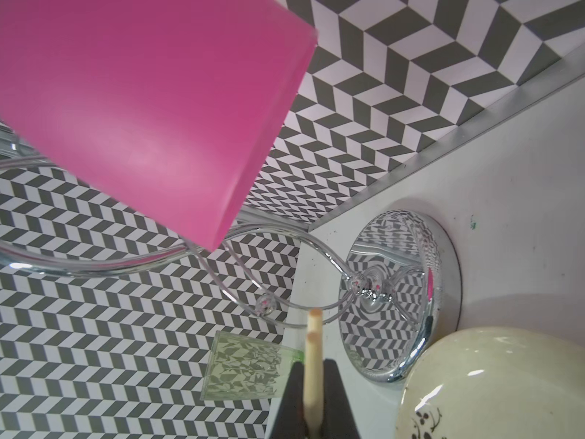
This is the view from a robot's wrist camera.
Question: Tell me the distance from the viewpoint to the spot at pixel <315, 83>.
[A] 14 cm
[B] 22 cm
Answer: B

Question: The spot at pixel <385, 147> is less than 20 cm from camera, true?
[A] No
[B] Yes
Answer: A

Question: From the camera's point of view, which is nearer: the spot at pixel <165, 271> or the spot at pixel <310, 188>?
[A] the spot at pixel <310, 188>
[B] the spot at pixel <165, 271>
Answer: A

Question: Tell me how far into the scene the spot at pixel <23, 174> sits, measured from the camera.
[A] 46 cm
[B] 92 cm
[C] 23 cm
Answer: A

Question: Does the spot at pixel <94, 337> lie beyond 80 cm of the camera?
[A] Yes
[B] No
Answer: B

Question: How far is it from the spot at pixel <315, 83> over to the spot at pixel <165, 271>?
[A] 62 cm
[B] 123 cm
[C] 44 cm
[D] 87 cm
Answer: C

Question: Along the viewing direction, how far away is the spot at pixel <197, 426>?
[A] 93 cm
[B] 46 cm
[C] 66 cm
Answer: B

